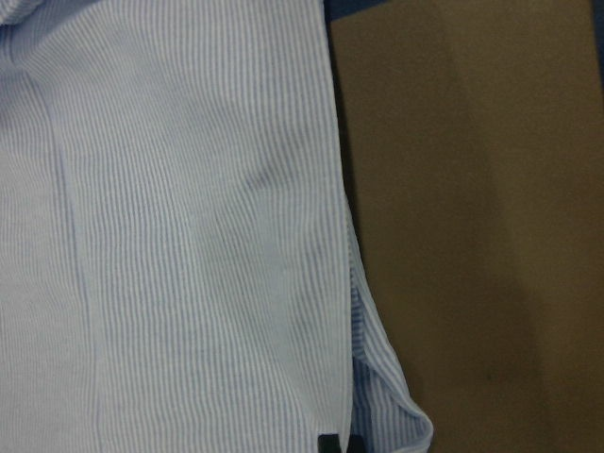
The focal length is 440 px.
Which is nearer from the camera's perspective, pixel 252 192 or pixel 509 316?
pixel 509 316

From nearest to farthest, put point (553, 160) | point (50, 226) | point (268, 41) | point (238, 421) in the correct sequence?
point (553, 160) < point (268, 41) < point (238, 421) < point (50, 226)

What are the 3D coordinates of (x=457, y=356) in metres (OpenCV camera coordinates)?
(0.058, 0.050, 0.166)

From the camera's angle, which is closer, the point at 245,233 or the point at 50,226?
the point at 245,233

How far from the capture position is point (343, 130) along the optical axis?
0.171m

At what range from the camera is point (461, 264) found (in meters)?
0.161

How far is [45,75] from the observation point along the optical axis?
0.216 metres

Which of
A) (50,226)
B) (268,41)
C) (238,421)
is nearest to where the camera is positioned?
(268,41)

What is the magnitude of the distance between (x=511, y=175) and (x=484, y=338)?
0.060 meters

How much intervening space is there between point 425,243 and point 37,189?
0.663 feet

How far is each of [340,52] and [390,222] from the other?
6.8 cm

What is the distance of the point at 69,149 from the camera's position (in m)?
0.219

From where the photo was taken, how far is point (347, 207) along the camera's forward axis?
0.559ft

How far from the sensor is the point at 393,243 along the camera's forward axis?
0.555ft

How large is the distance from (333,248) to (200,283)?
2.71 inches

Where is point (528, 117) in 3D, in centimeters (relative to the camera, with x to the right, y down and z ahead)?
(7.6, -3.6, 14.7)

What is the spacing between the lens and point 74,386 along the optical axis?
0.236m

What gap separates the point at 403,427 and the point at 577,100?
134 millimetres

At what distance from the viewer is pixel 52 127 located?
22.3 cm

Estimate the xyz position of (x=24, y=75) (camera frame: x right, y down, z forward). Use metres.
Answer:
(-0.142, -0.076, 0.221)

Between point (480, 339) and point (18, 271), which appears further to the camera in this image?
point (18, 271)

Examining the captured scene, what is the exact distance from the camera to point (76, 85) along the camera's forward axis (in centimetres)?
21.1
